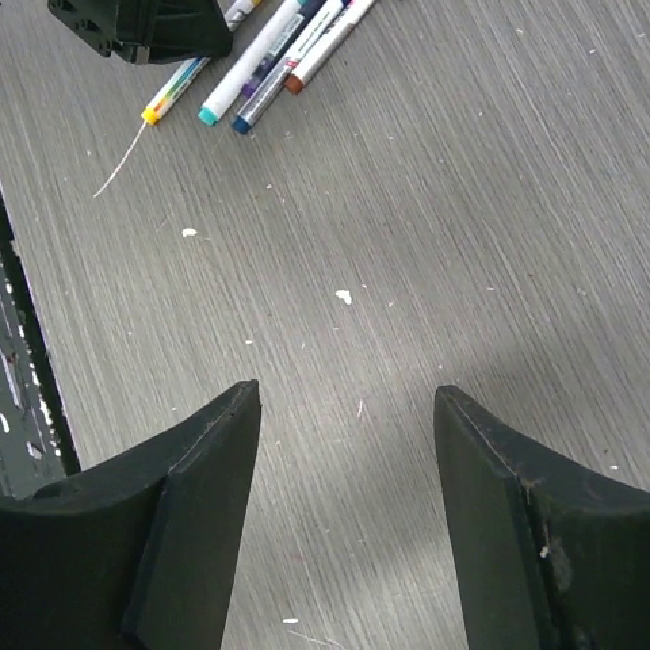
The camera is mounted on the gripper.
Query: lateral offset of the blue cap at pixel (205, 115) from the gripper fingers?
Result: That's 89 millimeters left.
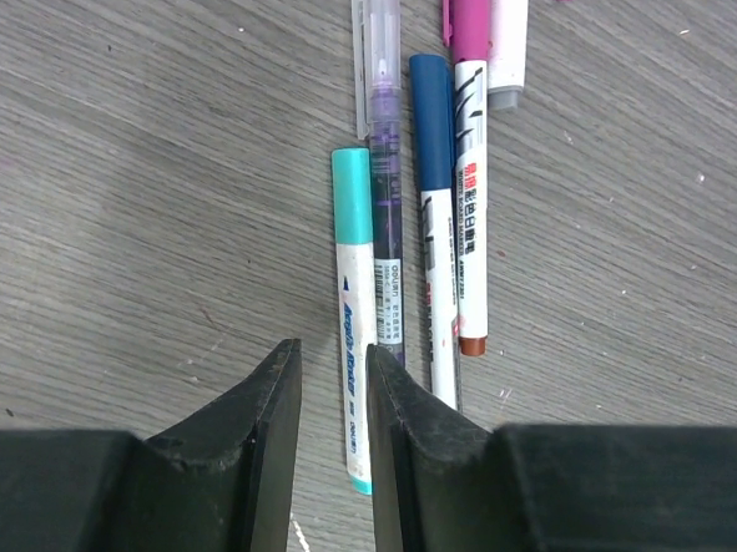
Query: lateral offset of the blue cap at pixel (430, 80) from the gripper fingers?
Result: That's 31 millimeters right.
